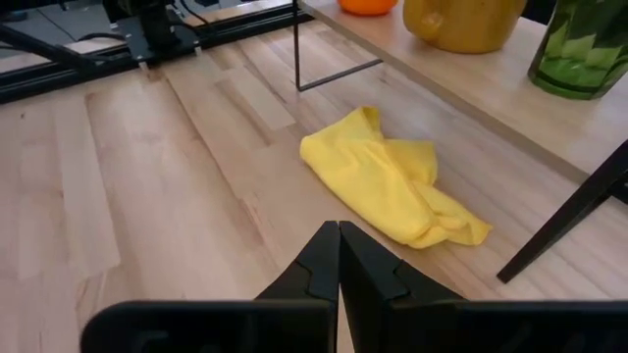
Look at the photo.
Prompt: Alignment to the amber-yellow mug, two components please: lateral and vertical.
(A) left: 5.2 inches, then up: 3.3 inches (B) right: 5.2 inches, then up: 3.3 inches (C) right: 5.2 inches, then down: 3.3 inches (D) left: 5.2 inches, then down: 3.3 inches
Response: (B) right: 5.2 inches, then up: 3.3 inches

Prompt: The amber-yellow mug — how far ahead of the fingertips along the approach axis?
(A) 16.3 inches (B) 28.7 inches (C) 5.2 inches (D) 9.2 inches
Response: (D) 9.2 inches

